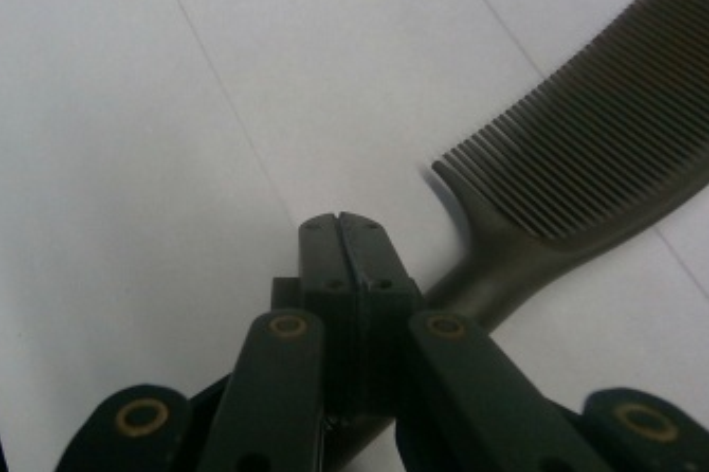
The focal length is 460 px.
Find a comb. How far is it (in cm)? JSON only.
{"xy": [589, 144], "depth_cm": 13.1}
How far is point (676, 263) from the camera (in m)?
0.128
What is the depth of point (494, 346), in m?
0.066
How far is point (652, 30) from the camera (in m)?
0.140
